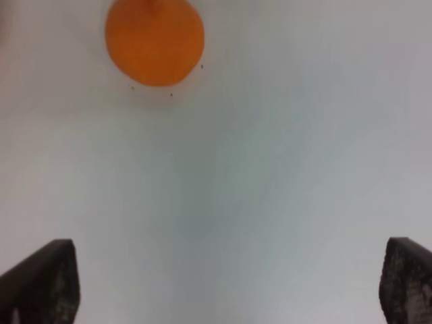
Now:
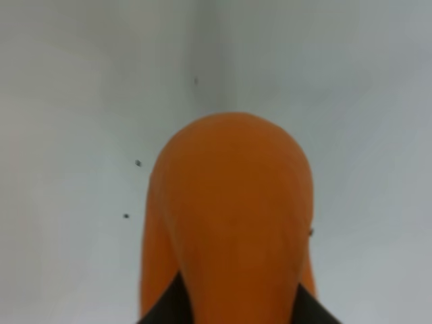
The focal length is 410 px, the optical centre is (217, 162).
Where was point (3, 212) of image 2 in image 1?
[43, 63]
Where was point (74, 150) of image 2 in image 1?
[83, 22]
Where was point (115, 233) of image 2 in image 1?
[109, 69]
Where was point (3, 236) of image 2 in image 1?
[43, 78]
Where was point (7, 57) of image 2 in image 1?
out of view
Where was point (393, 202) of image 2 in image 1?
[267, 31]
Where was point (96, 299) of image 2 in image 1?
[100, 113]
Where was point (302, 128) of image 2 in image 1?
out of view
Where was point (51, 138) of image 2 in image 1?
[70, 17]
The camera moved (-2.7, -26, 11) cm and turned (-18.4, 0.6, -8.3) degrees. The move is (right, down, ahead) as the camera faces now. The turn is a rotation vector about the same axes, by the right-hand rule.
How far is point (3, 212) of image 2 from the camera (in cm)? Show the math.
Match in image 1: (43, 63)
Lens distortion: small
Corrected for the turn = (43, 63) rotated by (18.4, -0.6, 8.3) degrees = (39, -125)
Parallax in y = -125 - 212 = -337 px
Pixels from centre = -125 - 162 = -287 px
Depth = (focal length · move down - pixels from centre · move ahead) / parallax = (410 · (-26) - (-287) · 11) / (-337) = (-10660 - (-3157)) / (-337) = -7503 / (-337) = 22.3 cm
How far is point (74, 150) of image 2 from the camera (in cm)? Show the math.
Match in image 1: (83, 22)
Lens distortion: small
Corrected for the turn = (83, 22) rotated by (18.4, -0.6, 8.3) degrees = (88, -174)
Parallax in y = -174 - 150 = -324 px
Pixels from centre = -174 - 162 = -336 px
Depth = (focal length · move down - pixels from centre · move ahead) / parallax = (410 · (-26) - (-336) · 11) / (-324) = (-10660 - (-3696)) / (-324) = -6964 / (-324) = 21.5 cm
